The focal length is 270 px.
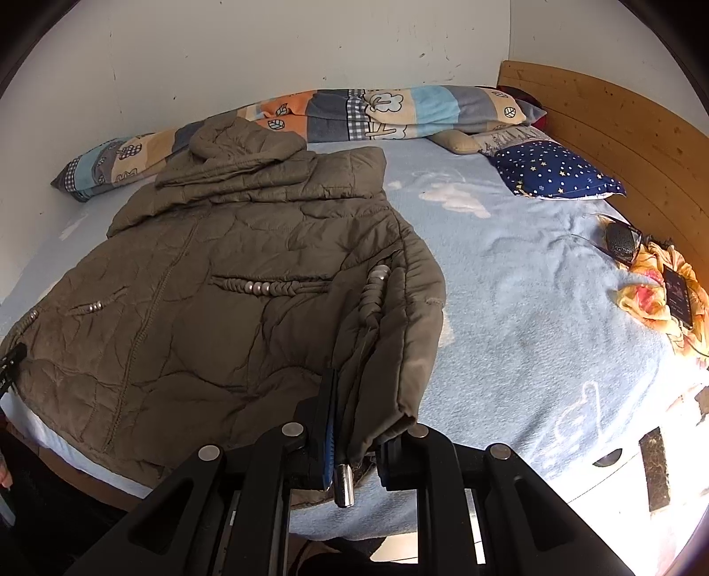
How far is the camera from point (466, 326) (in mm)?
245

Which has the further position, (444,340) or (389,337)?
(444,340)

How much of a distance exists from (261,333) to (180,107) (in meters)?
1.37

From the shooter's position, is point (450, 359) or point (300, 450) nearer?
point (300, 450)

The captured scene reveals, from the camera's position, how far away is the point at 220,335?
20.6cm

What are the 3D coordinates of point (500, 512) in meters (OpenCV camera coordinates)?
(0.037, 0.051, 0.044)

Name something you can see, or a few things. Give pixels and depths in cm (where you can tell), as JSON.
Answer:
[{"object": "wooden headboard", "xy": [621, 124]}, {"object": "navy star pillow", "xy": [554, 173], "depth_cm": 43.7}, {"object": "patchwork bolster pillow", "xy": [355, 115], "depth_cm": 64.4}]

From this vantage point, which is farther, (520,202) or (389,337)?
(520,202)

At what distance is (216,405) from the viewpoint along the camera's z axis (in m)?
0.17

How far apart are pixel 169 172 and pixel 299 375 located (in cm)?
45.5

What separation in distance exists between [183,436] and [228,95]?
1.34 m

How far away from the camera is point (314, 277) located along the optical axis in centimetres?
23.9

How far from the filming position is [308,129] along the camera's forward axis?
0.67m

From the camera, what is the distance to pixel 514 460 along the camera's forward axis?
59mm

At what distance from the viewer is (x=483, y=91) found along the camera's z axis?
0.57 meters

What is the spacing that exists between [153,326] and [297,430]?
222 mm

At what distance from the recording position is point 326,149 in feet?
2.15

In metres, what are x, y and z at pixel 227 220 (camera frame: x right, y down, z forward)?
(-0.165, -0.111, 0.324)
